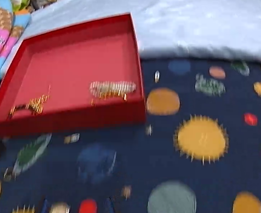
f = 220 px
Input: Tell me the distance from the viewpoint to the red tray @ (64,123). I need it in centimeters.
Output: About 29 centimeters from the camera.
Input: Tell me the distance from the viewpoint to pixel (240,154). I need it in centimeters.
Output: Pixel (240,154) sits about 24 centimeters away.
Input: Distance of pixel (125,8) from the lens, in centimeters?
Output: 68 centimeters.
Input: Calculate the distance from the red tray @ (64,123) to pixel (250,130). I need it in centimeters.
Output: About 25 centimeters.
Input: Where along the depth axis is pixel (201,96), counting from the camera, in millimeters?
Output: Depth: 328 millimeters.
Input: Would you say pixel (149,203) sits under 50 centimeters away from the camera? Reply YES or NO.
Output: YES.
